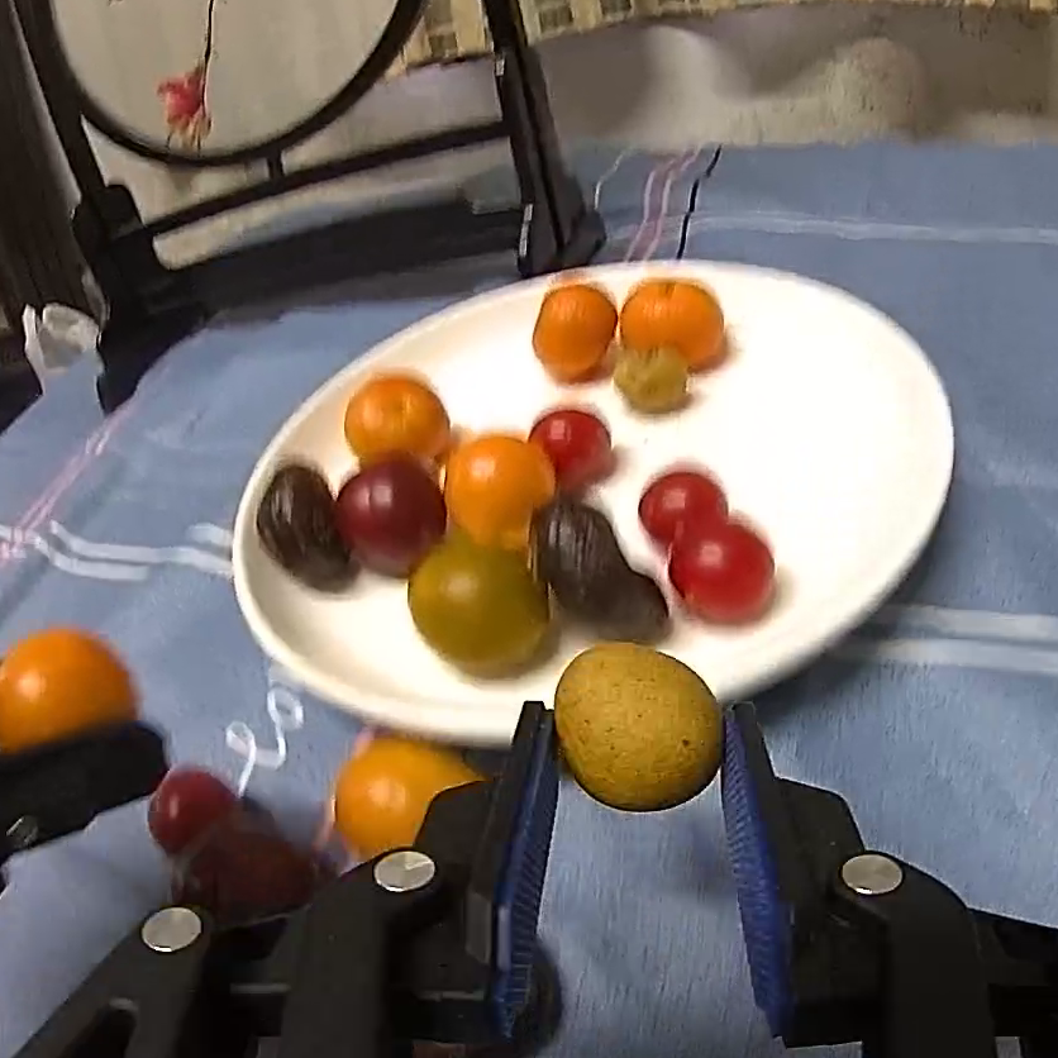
<question>Is the red fruit @ (x=190, y=806)'s pixel column index in the image lower than the small tan fruit @ (x=638, y=728)'s?</question>
<answer>yes</answer>
<question>For an arm entering from the right edge of the camera's view, which of the small tan fruit @ (x=638, y=728) or the red fruit @ (x=190, y=806) is first in line?</question>
<answer>the small tan fruit</answer>
<question>If a point cloud filter discards everything nearer than a cutoff distance, which of the small tan fruit @ (x=638, y=728) or the red fruit @ (x=190, y=806) could survive while the other is cut?</question>
<answer>the red fruit</answer>
